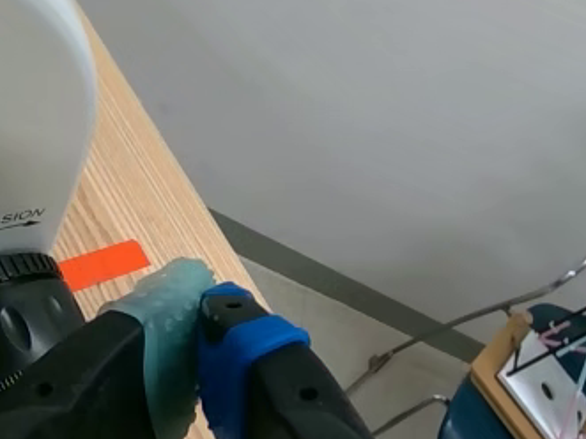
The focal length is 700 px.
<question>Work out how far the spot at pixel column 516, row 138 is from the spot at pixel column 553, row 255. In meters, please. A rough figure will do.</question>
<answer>0.3</answer>
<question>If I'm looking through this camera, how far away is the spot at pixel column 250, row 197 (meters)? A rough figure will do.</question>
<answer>1.4</answer>
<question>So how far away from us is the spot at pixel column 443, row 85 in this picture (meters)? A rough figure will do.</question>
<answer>1.1</answer>
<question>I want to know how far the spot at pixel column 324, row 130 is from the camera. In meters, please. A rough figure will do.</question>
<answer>1.2</answer>
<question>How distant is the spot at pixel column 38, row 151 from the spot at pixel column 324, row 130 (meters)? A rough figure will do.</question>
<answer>1.0</answer>
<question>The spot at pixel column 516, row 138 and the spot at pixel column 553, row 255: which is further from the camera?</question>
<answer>spot at pixel column 553, row 255</answer>
